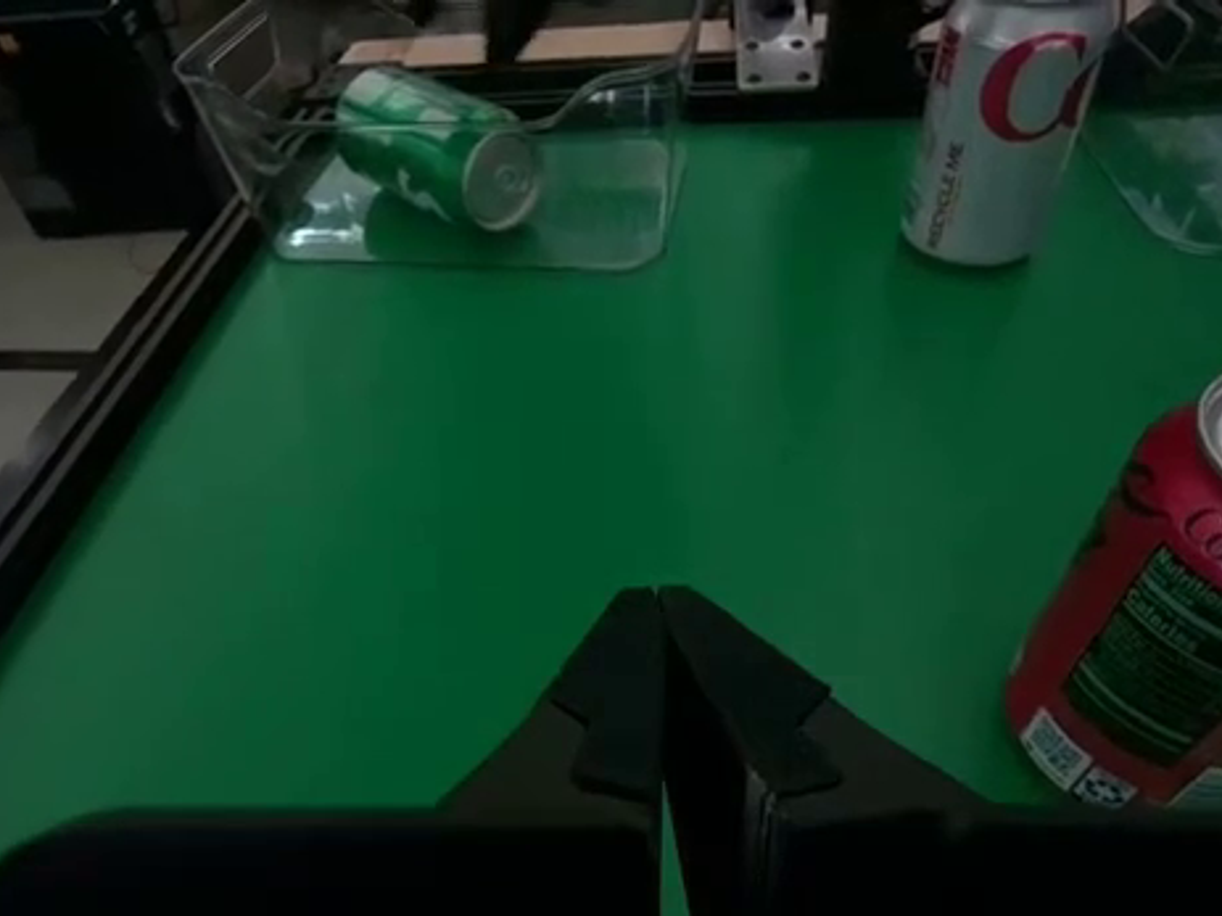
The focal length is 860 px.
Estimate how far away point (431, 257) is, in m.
0.476
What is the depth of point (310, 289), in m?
0.470
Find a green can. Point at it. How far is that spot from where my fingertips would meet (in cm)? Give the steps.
Where the fingertips would meet: at (647, 632), depth ≈ 11.0 cm
Green can: at (460, 162), depth ≈ 44.5 cm
Forward = object depth - fingertip depth = 44.5 - 11.0 = 33.5 cm
Right of the fingertips ≈ -6.6 cm
Down from the fingertips ≈ -18.6 cm
Straight-line distance = √(forward² + right² + down²) = √(33.5² + (-6.6)² + (-18.6)²) = 38.9 cm
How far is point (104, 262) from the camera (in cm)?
220.1
